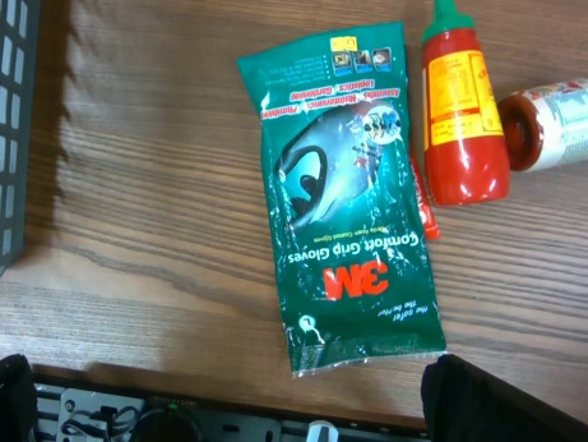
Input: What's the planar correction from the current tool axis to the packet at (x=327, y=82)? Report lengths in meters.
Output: right: 0.07m; up: 0.03m
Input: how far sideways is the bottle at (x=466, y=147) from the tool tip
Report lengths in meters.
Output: right: 0.18m
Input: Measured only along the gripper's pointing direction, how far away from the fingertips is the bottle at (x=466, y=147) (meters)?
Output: 0.25m
